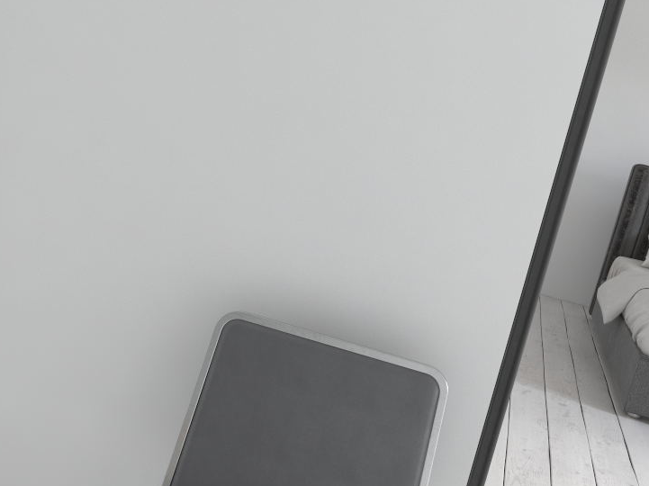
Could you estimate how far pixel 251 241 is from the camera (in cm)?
149

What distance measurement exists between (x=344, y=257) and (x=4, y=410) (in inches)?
31.8

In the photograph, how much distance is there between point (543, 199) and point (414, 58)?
1.07ft

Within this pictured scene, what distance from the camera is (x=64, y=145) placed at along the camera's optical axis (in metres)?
1.56

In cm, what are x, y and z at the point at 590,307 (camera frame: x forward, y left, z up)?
(573, -193, -47)

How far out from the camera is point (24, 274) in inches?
63.8

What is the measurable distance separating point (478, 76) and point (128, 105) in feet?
2.13

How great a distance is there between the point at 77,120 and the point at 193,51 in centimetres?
27

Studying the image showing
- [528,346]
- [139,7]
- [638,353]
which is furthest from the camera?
[528,346]

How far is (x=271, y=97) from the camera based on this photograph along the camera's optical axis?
1.45 metres

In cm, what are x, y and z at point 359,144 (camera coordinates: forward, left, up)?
(142, -6, 17)

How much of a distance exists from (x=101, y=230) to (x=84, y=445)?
17.7 inches

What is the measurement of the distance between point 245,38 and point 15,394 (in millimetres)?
873

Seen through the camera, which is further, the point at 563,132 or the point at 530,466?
the point at 530,466

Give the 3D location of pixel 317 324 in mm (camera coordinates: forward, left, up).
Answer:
(1481, 13, -152)

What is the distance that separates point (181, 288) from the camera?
5.05 ft

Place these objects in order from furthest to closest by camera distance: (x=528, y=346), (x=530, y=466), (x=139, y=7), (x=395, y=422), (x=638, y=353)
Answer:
(x=528, y=346) > (x=638, y=353) > (x=530, y=466) > (x=139, y=7) > (x=395, y=422)

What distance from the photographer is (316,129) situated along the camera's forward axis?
143 cm

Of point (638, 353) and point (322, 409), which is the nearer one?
point (322, 409)

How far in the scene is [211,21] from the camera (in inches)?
57.2

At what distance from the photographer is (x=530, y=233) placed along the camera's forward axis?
4.47ft

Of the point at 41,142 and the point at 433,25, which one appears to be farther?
the point at 41,142

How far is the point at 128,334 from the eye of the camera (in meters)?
1.58
